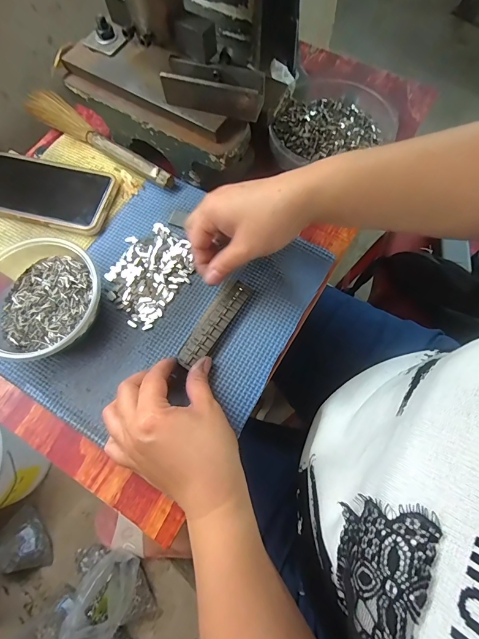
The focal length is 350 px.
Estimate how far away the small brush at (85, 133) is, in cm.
41.0
